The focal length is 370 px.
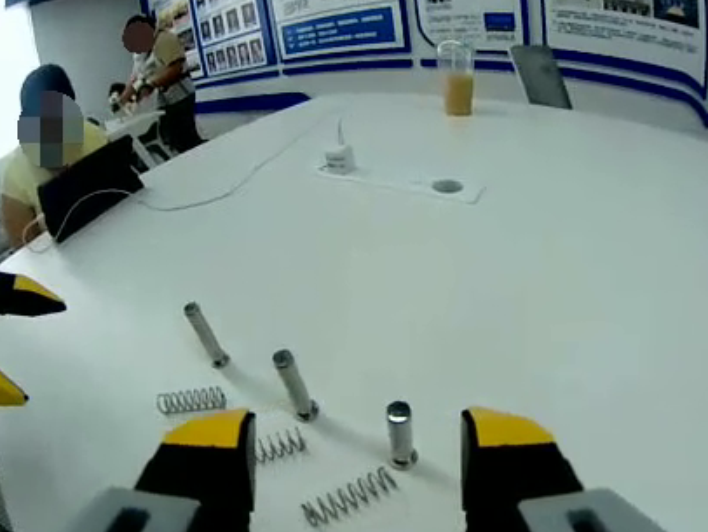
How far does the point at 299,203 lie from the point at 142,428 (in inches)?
13.48

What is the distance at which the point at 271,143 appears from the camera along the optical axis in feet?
2.457

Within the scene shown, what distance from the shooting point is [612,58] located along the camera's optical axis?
4.317ft

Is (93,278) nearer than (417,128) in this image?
Yes

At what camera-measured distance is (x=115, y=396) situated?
0.795ft

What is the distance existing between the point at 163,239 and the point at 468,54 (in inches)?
28.00

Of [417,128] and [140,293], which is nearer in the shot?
[140,293]

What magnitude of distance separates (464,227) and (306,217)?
7.50 inches

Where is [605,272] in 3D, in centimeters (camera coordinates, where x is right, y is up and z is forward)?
(23.5, -1.0, 28.5)

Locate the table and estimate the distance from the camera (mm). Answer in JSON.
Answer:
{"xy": [215, 246], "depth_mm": 418}

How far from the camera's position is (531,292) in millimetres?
286

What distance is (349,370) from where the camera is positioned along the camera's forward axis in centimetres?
25.1

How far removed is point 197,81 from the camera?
11.158 feet

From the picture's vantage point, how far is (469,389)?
0.223 metres

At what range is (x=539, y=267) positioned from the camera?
30.9 centimetres

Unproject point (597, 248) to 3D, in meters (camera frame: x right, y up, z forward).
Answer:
(0.248, 0.014, 0.316)

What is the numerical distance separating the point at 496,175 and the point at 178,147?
2.321m

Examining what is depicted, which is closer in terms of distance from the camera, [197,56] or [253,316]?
[253,316]
